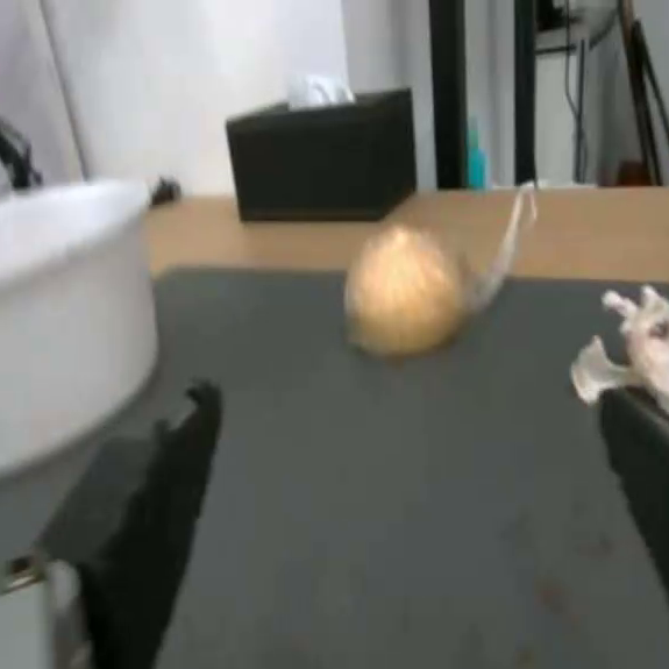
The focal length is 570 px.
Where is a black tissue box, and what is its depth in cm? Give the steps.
Pixel: (318, 164)
Edge pixels: (233, 172), (413, 152)
Span in pixels = √((413 − 233)² + (172 − 152)²) = 181 px
Real span ≈ 22.6 cm
Depth = focal length × real span / span in pixels = 570 × 22.6 / 181 = 71.2 cm
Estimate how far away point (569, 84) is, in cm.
159.9
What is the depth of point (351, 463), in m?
0.305
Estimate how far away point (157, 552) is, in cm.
10.0
